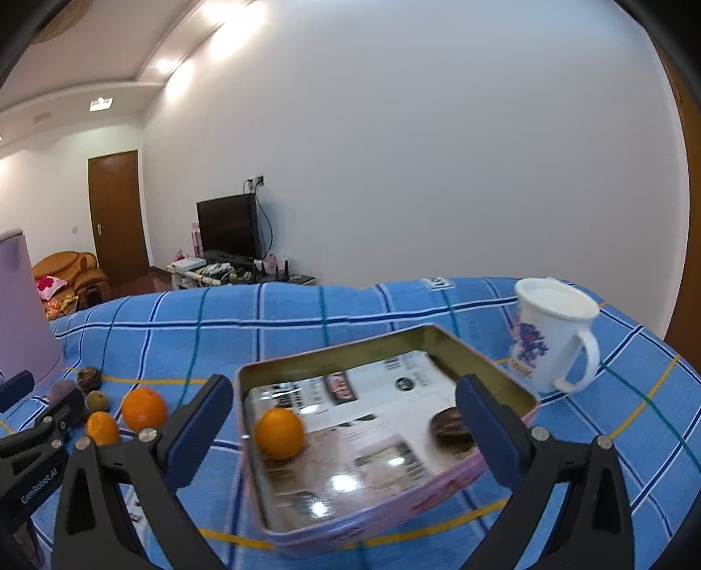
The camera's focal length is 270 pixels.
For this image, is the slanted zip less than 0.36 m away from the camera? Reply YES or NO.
I don't see a slanted zip.
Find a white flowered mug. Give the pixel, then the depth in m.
(553, 336), 0.188 m
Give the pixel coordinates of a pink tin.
(439, 497)
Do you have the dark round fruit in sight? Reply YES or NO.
YES
